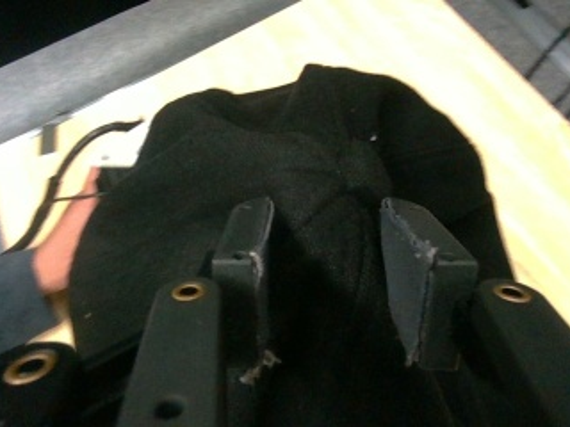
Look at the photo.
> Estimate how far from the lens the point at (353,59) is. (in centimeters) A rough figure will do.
Maybe 46 centimeters.
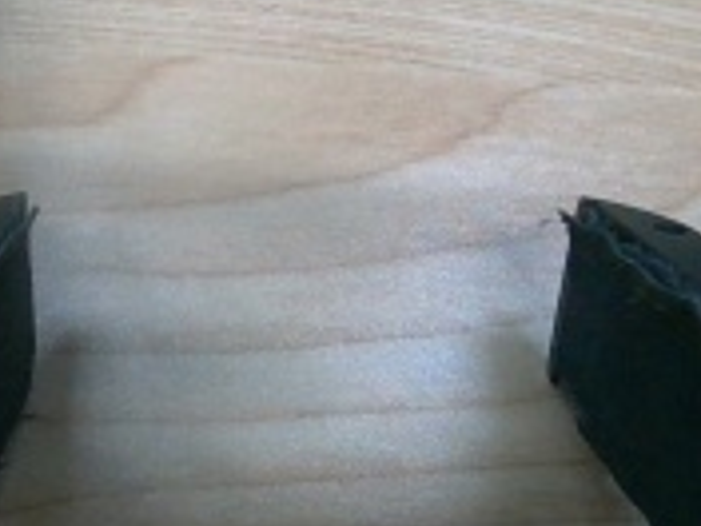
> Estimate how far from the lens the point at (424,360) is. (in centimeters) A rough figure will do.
Maybe 12 centimeters.
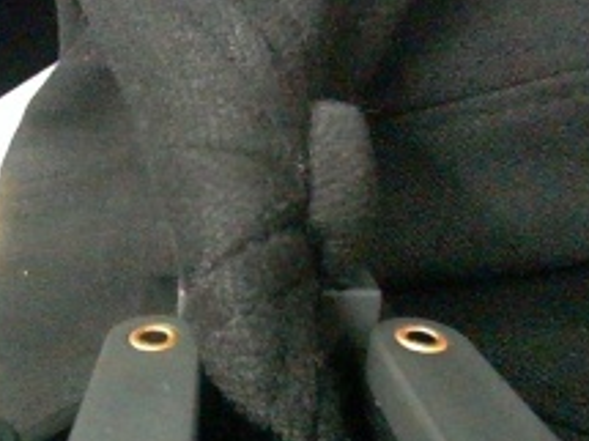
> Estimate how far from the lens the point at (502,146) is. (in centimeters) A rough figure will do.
Maybe 17 centimeters.
